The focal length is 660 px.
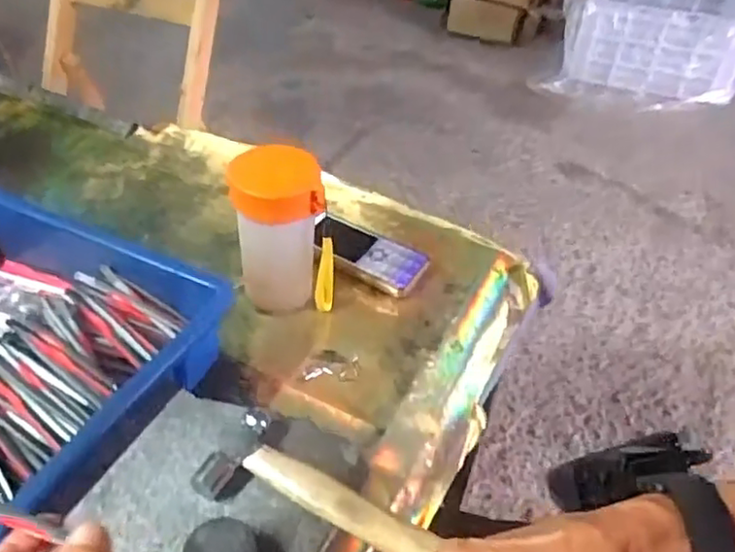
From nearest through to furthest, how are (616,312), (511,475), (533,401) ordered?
(511,475) → (533,401) → (616,312)

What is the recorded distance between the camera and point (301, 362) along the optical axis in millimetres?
534

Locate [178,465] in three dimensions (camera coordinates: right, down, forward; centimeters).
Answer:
(-11.4, 11.4, 38.8)

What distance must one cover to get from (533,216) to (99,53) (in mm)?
965

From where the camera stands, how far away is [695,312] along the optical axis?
1407mm

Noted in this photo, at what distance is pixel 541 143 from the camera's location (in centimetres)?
187.3

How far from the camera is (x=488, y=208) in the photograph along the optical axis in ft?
5.37

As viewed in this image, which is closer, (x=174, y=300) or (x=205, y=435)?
(x=205, y=435)

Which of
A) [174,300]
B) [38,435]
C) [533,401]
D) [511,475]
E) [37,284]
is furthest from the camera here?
[533,401]

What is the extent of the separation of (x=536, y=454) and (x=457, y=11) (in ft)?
5.88

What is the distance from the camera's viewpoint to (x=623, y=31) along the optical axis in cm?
210.6

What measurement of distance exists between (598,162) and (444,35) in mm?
812

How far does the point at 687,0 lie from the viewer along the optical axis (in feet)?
6.93

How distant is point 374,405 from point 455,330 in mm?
109

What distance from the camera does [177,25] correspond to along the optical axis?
3.877ft

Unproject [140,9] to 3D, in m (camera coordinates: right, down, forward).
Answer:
(-0.409, -0.479, 1.159)

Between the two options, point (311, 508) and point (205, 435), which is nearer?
point (311, 508)

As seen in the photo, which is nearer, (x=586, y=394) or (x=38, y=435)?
(x=38, y=435)

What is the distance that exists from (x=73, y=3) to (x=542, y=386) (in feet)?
3.60

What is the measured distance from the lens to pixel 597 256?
147.7 cm

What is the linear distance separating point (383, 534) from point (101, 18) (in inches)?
44.80

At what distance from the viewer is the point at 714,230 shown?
1.51m

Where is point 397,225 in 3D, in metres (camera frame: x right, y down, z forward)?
(0.030, -0.051, 0.669)
